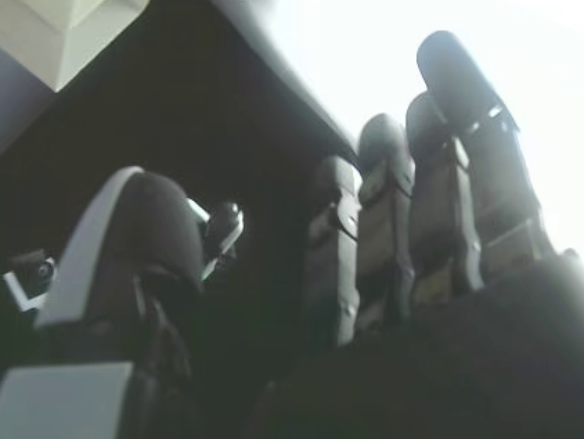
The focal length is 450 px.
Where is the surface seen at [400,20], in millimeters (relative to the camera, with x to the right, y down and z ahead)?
(126, -229, 539)

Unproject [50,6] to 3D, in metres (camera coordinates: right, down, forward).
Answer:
(-0.144, -0.128, 0.316)

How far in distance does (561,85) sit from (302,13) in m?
0.322

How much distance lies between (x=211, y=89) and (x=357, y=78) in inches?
11.17

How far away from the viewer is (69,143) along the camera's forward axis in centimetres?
84.7

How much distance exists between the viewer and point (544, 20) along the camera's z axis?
0.458 m

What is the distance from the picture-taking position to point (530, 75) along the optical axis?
1.639 feet

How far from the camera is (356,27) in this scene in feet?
1.883

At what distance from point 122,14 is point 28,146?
481mm

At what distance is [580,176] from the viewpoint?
0.544 metres

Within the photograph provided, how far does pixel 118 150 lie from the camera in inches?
33.08

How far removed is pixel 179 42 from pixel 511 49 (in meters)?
0.513

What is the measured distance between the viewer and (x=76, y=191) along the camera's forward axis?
0.856 meters

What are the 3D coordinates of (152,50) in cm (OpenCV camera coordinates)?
(-21.1, -26.0, 78.9)

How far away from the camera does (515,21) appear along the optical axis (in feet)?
1.557

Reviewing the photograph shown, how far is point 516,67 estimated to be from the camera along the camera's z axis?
502mm

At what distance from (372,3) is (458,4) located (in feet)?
0.327
